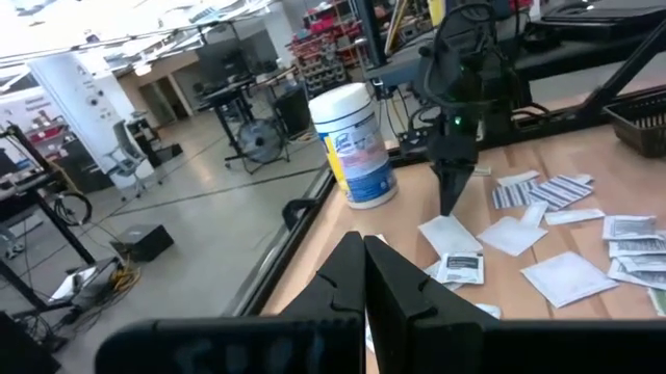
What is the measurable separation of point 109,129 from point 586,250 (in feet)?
17.82

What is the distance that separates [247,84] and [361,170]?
11.801 feet

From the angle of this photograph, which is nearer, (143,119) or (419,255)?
(419,255)

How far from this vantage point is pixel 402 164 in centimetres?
72.5

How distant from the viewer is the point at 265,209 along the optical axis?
291.3cm

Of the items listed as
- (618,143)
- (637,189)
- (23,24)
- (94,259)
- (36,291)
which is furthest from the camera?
(23,24)

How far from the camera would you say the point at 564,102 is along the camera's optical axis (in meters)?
0.70

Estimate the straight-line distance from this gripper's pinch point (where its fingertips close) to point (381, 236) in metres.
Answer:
0.43

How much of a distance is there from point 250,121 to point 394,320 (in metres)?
3.97

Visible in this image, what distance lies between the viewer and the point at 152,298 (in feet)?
7.61

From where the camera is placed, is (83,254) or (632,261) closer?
(632,261)

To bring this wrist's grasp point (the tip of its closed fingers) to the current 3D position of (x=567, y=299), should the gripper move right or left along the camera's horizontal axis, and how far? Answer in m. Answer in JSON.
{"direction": "right", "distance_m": 0.217}

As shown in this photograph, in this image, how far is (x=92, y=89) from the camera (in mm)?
4434

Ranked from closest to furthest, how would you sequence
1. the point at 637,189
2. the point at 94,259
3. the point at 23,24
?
the point at 637,189
the point at 94,259
the point at 23,24

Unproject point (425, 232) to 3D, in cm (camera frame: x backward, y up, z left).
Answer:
(-50.4, -6.3, -13.3)

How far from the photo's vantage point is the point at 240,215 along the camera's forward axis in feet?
9.75

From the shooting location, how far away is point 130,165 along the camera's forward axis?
4.59 meters

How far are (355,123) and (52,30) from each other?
228.58 inches

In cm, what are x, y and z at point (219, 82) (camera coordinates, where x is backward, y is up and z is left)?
(-414.7, 133.0, 144.2)

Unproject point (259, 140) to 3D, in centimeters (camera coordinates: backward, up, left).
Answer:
(-381.1, 55.9, 86.1)

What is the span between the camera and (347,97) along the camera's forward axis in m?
0.54

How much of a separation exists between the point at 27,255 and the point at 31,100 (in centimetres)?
204.7

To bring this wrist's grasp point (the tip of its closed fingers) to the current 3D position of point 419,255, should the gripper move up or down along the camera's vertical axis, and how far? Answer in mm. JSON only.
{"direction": "down", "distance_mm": 71}

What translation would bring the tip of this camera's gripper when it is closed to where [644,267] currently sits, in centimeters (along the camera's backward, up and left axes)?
(-20.6, -5.4, -28.2)

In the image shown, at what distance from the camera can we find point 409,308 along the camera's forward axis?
0.207ft

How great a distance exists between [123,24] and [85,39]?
538mm

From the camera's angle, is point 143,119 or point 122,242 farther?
point 143,119
